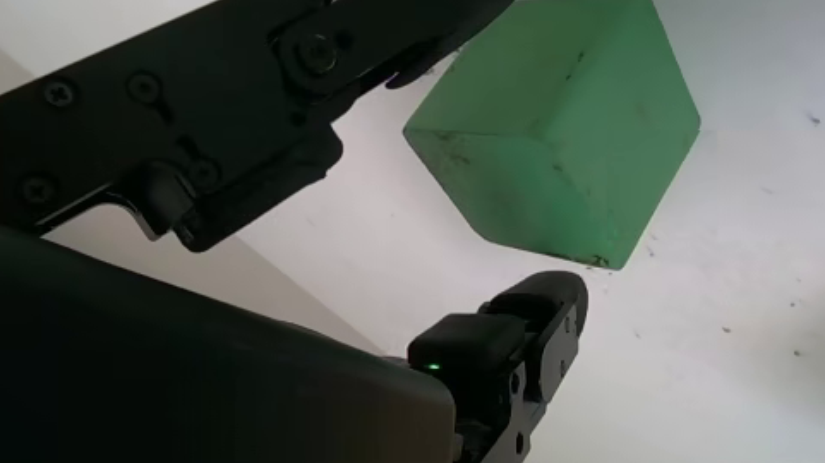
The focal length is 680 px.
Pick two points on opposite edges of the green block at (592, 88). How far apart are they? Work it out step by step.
Real size ≈ 7.3 cm
Endpoints: (484, 235), (654, 7)
Apparent size = sqrt((654 - 484)^2 + (235 - 7)^2) = 284 px
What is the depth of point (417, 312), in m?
0.53
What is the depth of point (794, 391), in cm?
27.0
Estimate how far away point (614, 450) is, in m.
0.52
